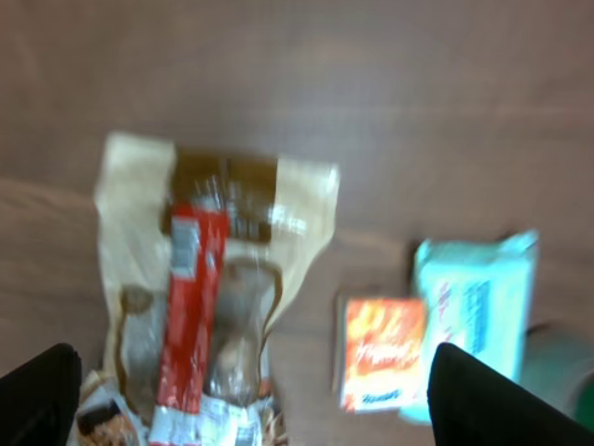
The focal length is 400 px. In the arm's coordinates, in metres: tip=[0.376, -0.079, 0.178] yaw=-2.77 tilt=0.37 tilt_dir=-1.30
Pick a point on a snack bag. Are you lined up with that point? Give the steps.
Snack bag: at (473, 276)
Spot straight below the gripper: (235, 252)
Gap right in the picture: about 0.155 m
Gap up in the picture: about -0.014 m
Picture right, in the arm's axes = (cos(yaw), sin(yaw)) = (cos(-2.77), sin(-2.77)) = (-0.932, -0.363)
Picture up, in the arm's axes = (-sin(yaw), cos(yaw)) = (0.363, -0.932)
Move = gap right * picture right + gap up * picture up = 0.155 * (-0.932, -0.363) + (-0.014) * (0.363, -0.932) = (-0.150, -0.043) m
Goal = tip + move = (0.376, -0.079) + (-0.150, -0.043) = (0.226, -0.122) m
Length of the move = sqrt((-0.150)^2 + (-0.043)^2) = 0.156 m
Lined up (within 0.02 m)? 0.156 >= 0.02, so no
